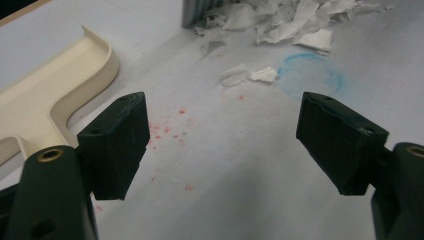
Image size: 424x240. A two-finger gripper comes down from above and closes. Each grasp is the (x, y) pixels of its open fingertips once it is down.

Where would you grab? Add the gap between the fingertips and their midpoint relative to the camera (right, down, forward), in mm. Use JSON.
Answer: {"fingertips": [[75, 59], [128, 36]], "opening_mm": 58, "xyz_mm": [-114, -75, 223]}

